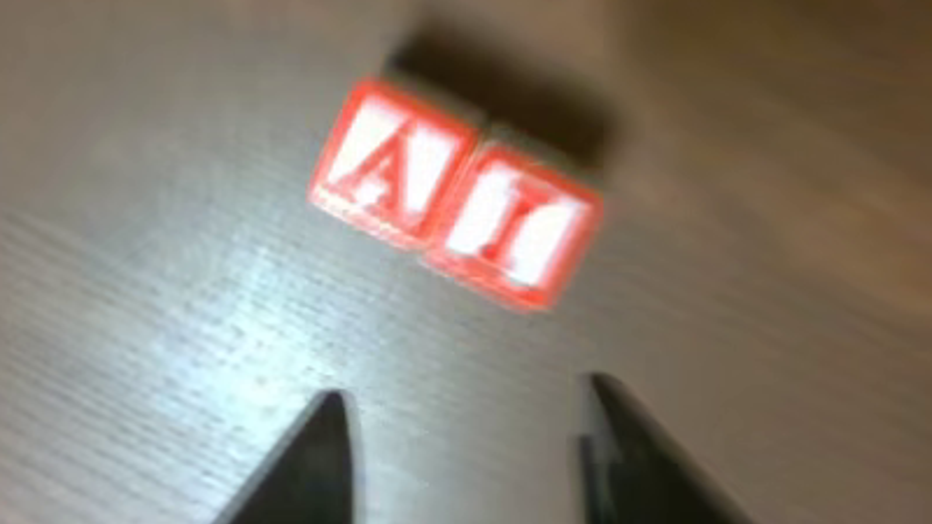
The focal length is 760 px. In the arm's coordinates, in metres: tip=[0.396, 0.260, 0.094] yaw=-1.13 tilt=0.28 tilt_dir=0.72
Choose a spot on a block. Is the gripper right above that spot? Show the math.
Block: at (399, 147)
Spot straight below the gripper: (474, 274)
Offset right in the image ≈ -0.016 m
Offset up in the image ≈ 0.029 m
Image right, in the arm's axes = (cos(yaw), sin(yaw)) = (cos(-1.13), sin(-1.13)) = (0.427, -0.904)
Image up, in the arm's axes = (-sin(yaw), cos(yaw)) = (0.904, 0.427)
Move = offset right · image right + offset up · image up = -0.016 · (0.427, -0.904) + 0.029 · (0.904, 0.427) = (0.019, 0.027) m
Goal = tip + move = (0.396, 0.260) + (0.019, 0.027) = (0.415, 0.287) m
Distance to move = √(0.019² + 0.027²) = 0.033 m
Lined up (within 0.02 m)? 0.033 ≥ 0.02, so no
